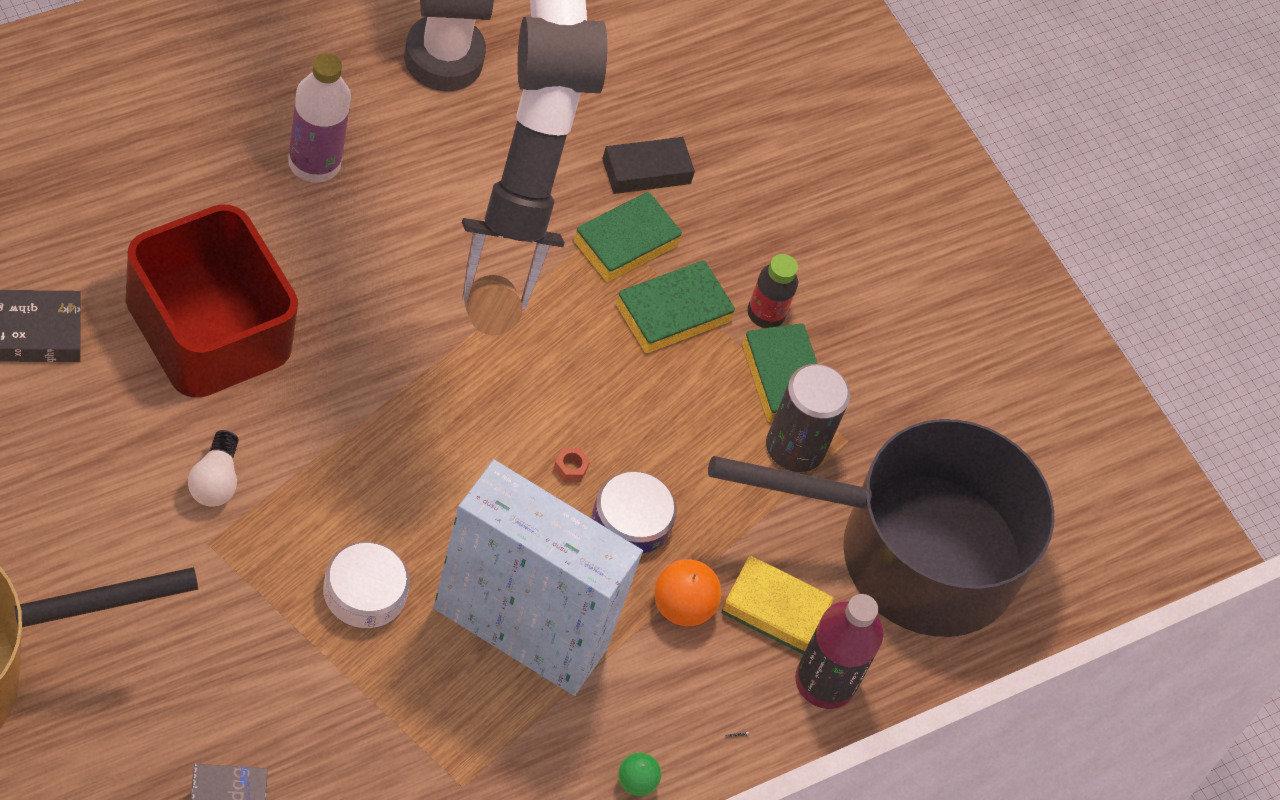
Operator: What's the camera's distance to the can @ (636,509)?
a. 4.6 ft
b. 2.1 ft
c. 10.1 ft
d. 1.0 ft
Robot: c. 10.1 ft
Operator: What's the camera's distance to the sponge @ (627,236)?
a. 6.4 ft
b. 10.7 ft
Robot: b. 10.7 ft
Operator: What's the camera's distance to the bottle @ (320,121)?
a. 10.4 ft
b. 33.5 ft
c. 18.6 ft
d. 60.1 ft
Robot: a. 10.4 ft
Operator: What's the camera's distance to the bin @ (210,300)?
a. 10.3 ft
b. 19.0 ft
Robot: a. 10.3 ft
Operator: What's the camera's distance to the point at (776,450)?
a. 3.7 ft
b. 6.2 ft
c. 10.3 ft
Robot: c. 10.3 ft
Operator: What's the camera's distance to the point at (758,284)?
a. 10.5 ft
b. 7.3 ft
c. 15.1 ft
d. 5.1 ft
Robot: a. 10.5 ft
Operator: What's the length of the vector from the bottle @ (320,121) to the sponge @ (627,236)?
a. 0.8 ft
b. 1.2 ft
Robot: b. 1.2 ft
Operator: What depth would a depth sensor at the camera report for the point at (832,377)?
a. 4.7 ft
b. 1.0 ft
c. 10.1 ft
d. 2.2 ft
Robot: c. 10.1 ft
